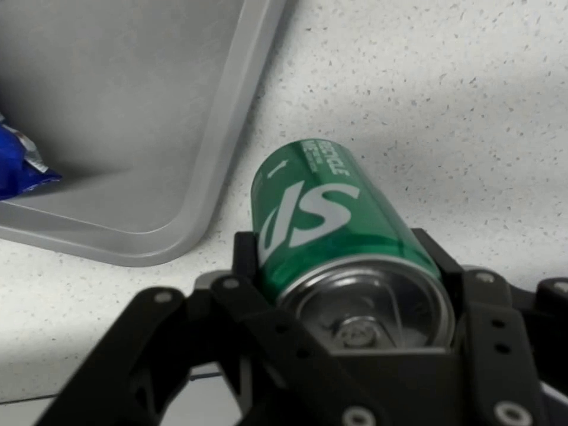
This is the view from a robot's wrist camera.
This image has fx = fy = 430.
depth at the surface at (241, 244) (cm):
16
depth reading for the surface at (471, 239) (cm):
35
depth offset the surface at (125, 284) relative to the green can at (329, 207) (cm):
19
depth at the surface at (217, 80) (cm):
26
3D dist the grey tray at (134, 118) to the green can at (329, 207) (cm):
17
